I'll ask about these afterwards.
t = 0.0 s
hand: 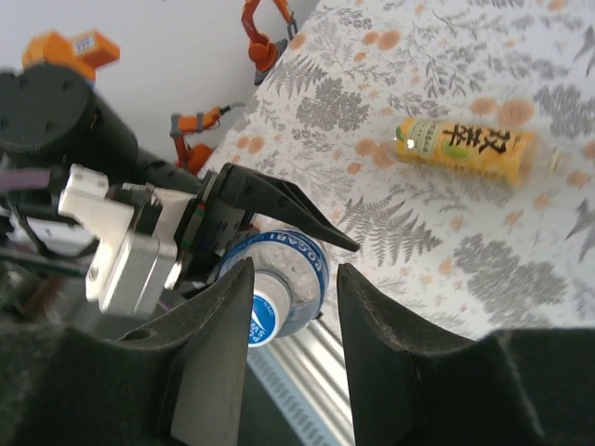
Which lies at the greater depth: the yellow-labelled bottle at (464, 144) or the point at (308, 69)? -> The point at (308, 69)
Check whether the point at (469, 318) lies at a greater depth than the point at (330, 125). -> No
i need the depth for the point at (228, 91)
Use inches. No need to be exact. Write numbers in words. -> Thirty-two inches
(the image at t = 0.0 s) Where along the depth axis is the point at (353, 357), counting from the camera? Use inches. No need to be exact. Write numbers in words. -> Four inches
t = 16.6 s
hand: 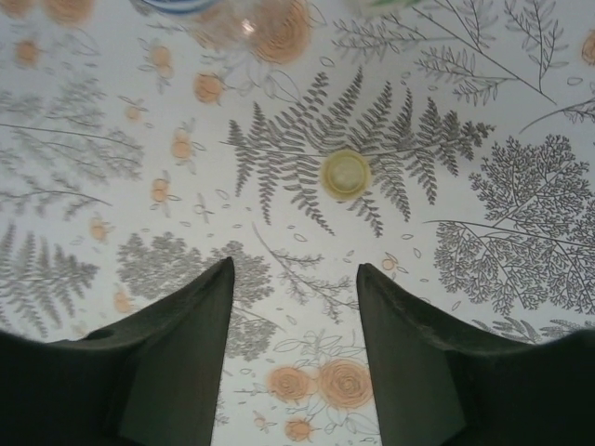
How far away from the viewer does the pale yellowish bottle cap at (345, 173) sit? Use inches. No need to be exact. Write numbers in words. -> Nine inches
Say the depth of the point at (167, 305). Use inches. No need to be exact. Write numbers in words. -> Four inches
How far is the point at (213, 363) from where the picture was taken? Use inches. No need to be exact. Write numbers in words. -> Four inches
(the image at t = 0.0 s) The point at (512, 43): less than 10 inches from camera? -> No
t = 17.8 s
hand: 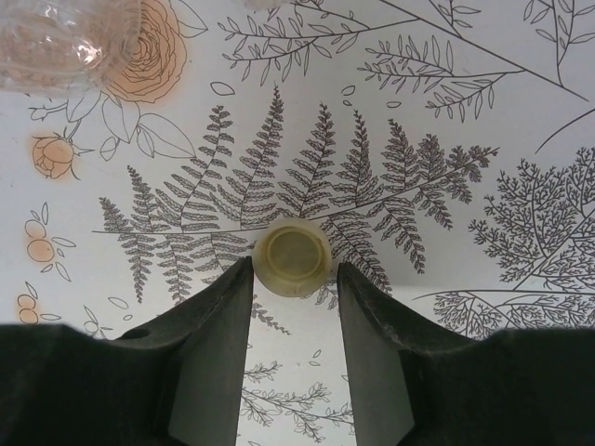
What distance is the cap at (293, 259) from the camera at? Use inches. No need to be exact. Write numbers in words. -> Six inches
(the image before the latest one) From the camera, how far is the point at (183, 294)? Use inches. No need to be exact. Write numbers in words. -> Four inches
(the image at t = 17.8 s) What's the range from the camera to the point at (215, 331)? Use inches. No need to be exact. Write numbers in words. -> Three inches
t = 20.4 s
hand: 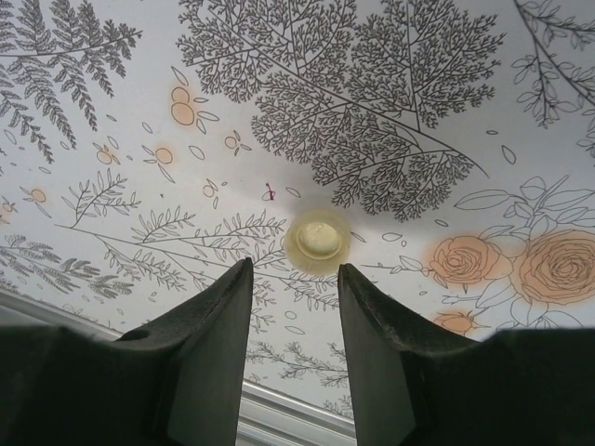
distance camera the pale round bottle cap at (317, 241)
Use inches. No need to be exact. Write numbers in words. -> Six inches
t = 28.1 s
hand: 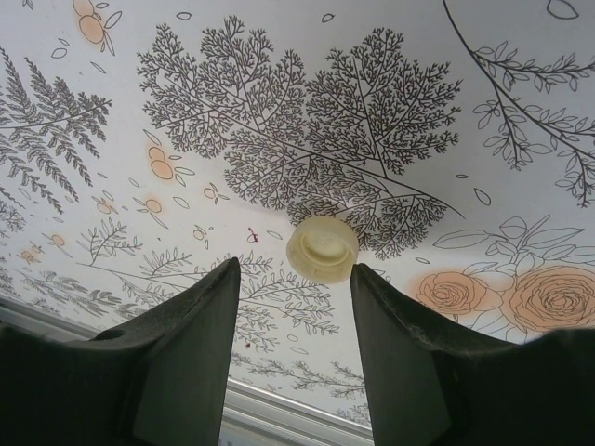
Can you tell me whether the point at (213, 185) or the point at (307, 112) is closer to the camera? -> The point at (307, 112)
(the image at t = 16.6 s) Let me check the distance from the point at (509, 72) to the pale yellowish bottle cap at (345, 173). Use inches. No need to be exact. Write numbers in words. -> Four inches
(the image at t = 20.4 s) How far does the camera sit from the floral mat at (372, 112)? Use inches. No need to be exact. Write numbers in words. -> Six inches
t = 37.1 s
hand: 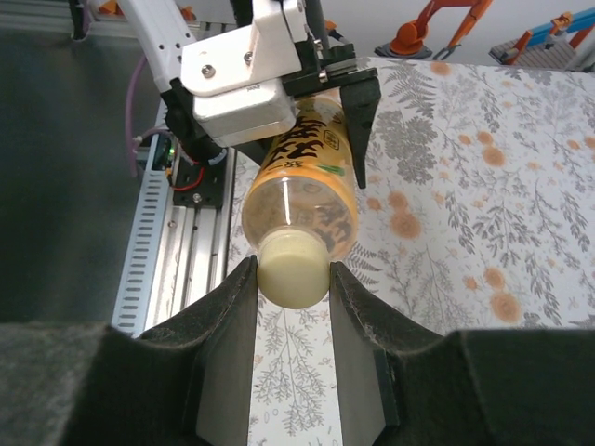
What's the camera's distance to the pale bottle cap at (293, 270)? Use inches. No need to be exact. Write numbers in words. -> Five inches
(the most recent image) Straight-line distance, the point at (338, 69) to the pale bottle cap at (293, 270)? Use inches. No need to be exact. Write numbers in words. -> Five inches
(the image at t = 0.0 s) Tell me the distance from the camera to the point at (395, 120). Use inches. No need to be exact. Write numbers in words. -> Twenty-two inches
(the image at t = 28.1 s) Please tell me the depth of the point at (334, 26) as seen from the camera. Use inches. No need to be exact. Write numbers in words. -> Four inches
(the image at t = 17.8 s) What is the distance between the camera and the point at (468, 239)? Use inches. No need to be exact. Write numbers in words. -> Six inches
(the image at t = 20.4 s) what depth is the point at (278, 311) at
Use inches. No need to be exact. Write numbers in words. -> Eight inches
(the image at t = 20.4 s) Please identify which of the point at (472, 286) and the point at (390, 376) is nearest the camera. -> The point at (390, 376)
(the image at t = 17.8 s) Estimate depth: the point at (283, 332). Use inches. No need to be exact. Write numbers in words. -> Six inches
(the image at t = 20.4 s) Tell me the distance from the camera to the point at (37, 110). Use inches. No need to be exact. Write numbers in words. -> Seven inches
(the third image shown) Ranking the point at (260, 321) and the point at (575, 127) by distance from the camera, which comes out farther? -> The point at (260, 321)
